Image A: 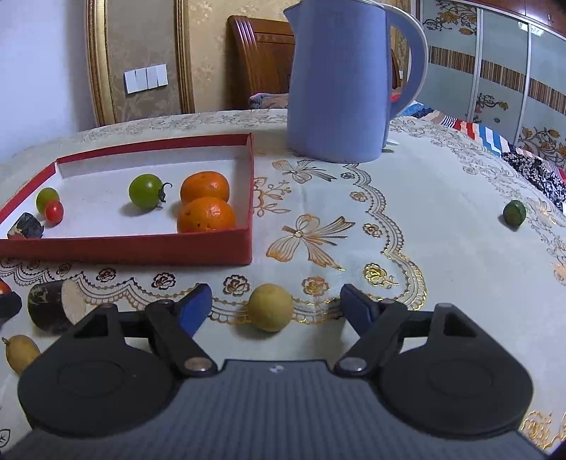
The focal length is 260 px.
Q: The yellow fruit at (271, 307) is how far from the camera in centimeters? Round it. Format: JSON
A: {"estimate_cm": 14}
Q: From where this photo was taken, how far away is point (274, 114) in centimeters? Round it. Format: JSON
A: {"estimate_cm": 55}
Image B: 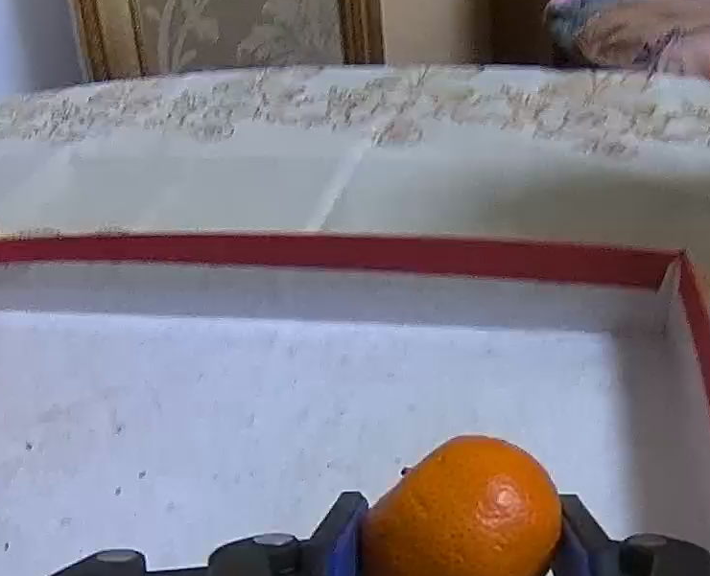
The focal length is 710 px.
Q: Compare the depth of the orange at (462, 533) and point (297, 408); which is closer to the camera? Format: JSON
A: {"estimate": "orange at (462, 533)"}
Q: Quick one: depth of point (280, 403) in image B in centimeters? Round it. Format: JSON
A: {"estimate_cm": 23}
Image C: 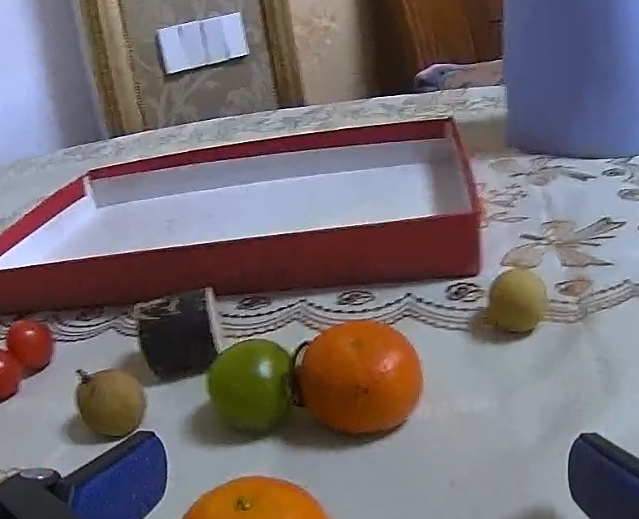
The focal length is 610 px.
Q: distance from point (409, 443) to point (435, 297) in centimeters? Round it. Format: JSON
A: {"estimate_cm": 10}
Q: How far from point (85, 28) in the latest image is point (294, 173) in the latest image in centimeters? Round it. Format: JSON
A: {"estimate_cm": 77}
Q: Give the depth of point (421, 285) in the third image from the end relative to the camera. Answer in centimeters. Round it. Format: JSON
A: {"estimate_cm": 17}
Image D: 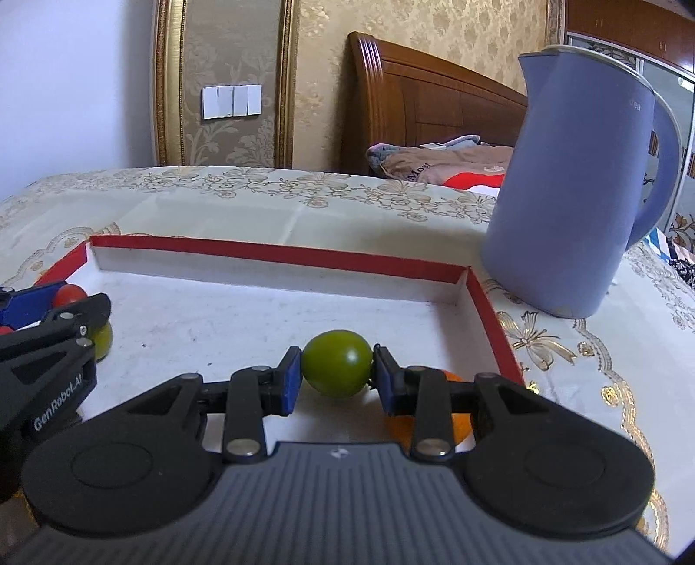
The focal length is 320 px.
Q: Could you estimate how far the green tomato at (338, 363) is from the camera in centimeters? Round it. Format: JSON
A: {"estimate_cm": 13}
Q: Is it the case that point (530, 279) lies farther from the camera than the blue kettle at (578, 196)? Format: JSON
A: {"estimate": true}
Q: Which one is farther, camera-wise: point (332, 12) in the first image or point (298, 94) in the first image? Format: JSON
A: {"estimate": "point (298, 94) in the first image"}
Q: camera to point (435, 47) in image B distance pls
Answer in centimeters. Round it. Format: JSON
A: {"estimate_cm": 111}
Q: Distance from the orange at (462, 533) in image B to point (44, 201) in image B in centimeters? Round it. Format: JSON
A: {"estimate_cm": 36}
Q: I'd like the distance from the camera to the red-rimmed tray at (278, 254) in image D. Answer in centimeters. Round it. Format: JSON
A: {"estimate_cm": 23}
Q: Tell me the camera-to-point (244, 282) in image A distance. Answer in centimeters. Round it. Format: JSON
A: {"estimate_cm": 18}
